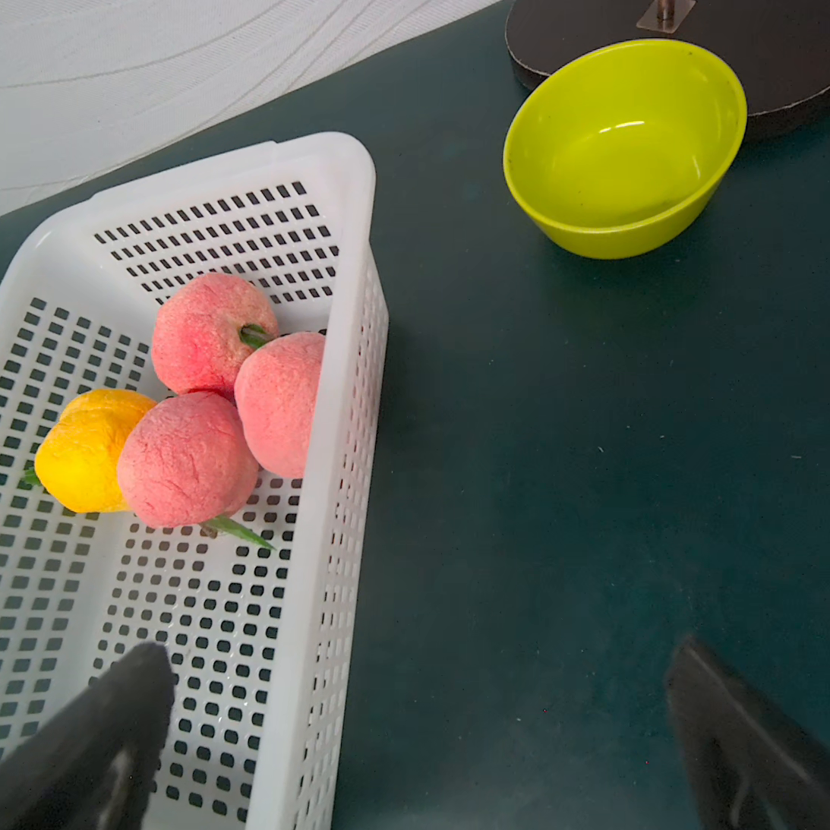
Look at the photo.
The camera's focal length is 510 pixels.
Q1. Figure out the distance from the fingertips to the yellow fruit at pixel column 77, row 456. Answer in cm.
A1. That's about 27.2 centimeters.

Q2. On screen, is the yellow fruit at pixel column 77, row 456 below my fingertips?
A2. No.

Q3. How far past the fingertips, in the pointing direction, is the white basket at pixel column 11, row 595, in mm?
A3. The white basket at pixel column 11, row 595 is 159 millimeters ahead.

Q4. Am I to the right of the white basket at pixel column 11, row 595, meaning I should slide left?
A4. yes

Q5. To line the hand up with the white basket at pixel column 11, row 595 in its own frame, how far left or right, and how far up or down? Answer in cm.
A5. The gripper should go 24.0 centimeters left and 15.7 centimeters down.

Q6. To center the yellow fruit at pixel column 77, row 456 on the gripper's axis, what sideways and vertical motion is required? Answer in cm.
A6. Aligning the claw with the yellow fruit at pixel column 77, row 456 in the gripper's frame takes 18.9 centimeters left and 7.7 centimeters down.

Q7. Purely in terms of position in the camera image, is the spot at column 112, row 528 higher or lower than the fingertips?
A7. The spot at column 112, row 528 is higher in the camera image.

